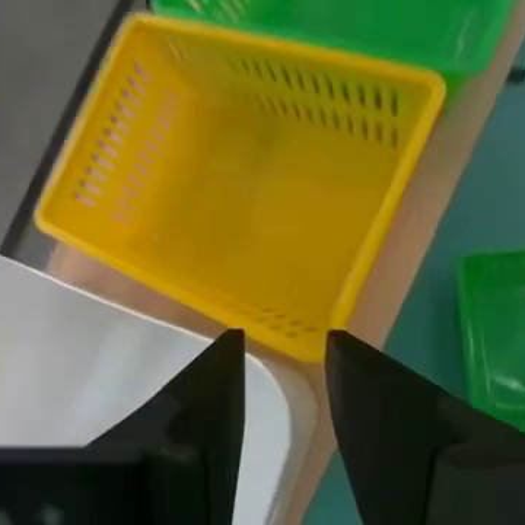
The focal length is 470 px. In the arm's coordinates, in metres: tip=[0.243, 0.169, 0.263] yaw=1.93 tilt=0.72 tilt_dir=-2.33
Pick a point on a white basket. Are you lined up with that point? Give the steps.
White basket: pixel (22, 381)
Going straight down, the gripper lands at: (387, 389)
Error right in the image ≈ -0.165 m
Error up in the image ≈ 0.000 m
Image right, in the arm's axes = (cos(yaw), sin(yaw)) = (cos(1.93), sin(1.93)) = (-0.352, 0.936)
Image up, in the arm's axes = (-sin(yaw), cos(yaw)) = (-0.936, -0.352)
Move = error right × image right + error up × image up = -0.165 × (-0.352, 0.936) + 0.000 × (-0.936, -0.352) = (0.058, -0.154) m
Target = tip + move = (0.243, 0.169) + (0.058, -0.154) = (0.301, 0.015) m
Length of the move = √(0.058² + (-0.154)²) = 0.165 m
Lined up (within 0.02 m)? 0.165 ≥ 0.02, so no
